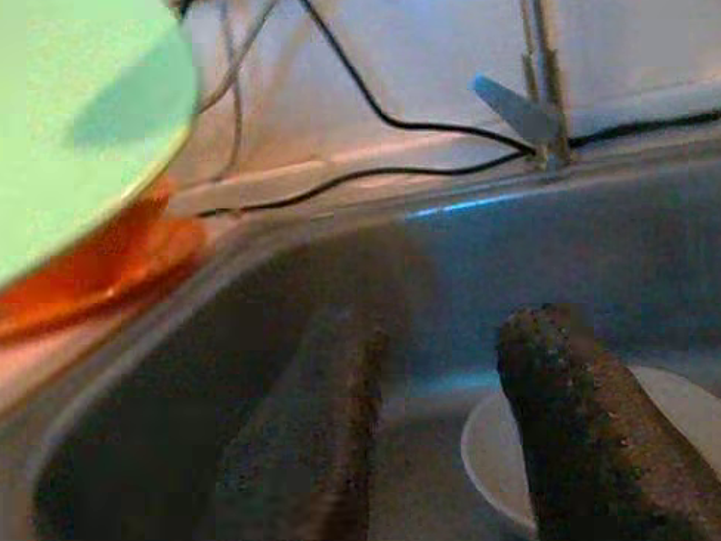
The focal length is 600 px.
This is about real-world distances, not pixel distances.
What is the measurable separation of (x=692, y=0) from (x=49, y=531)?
52.3 cm

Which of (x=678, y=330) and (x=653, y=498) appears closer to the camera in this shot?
(x=653, y=498)

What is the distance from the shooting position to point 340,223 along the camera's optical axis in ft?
1.54

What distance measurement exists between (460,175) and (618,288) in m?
0.16

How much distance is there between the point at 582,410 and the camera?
0.07 m

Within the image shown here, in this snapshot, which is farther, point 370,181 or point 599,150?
point 370,181

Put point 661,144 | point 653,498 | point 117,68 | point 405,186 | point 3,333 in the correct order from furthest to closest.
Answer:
point 405,186, point 661,144, point 3,333, point 117,68, point 653,498

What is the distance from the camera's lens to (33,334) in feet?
1.24

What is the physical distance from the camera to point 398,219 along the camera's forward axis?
0.46 metres

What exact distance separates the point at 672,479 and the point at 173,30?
0.20 metres

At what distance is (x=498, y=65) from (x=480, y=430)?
0.30m

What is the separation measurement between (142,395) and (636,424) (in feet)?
0.96

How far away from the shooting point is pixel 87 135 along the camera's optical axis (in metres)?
0.18

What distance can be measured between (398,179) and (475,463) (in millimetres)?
272

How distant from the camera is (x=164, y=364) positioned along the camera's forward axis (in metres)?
0.34

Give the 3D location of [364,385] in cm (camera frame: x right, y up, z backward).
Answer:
(0.1, -1.4, -7.5)

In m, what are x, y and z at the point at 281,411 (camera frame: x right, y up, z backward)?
(-0.009, -0.017, -0.071)

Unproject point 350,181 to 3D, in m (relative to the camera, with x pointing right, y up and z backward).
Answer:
(-0.008, 0.082, -0.545)

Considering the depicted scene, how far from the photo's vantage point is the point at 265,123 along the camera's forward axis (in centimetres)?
55.3

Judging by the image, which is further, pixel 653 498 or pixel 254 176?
pixel 254 176

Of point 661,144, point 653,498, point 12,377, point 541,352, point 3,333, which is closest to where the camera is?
point 653,498

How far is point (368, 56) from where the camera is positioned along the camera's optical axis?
0.51 metres

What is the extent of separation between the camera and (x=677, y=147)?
0.41 meters
